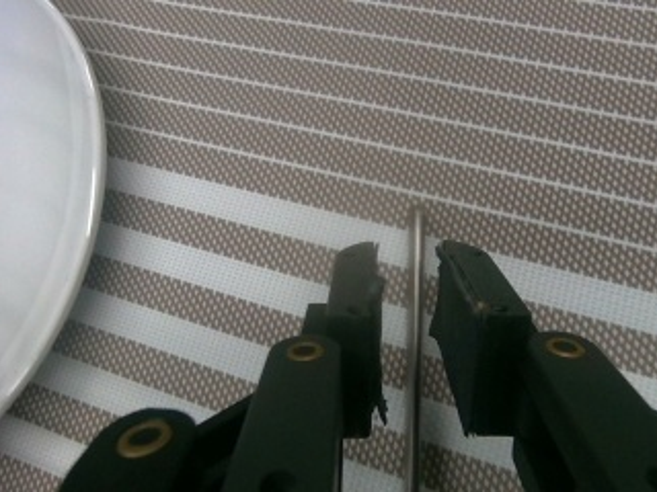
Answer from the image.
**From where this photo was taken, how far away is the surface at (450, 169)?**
5.4 in

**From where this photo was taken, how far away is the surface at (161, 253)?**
6.0 in

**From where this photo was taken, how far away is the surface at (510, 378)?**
2.9 in

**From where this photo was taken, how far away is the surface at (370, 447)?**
4.9 in

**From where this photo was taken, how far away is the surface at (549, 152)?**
5.2 in

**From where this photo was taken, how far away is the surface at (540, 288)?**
4.8 in

